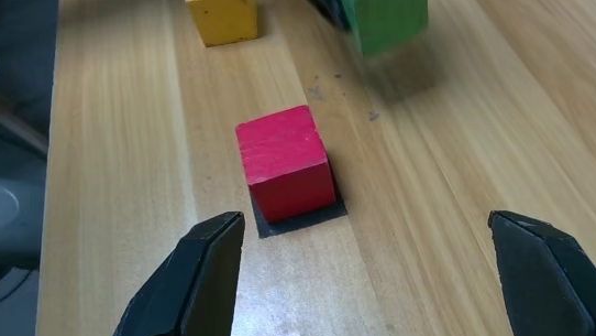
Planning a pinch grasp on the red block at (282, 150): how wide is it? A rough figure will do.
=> 4 centimetres
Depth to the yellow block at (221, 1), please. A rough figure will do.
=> 29 centimetres
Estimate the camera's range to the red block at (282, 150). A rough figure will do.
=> 21 centimetres
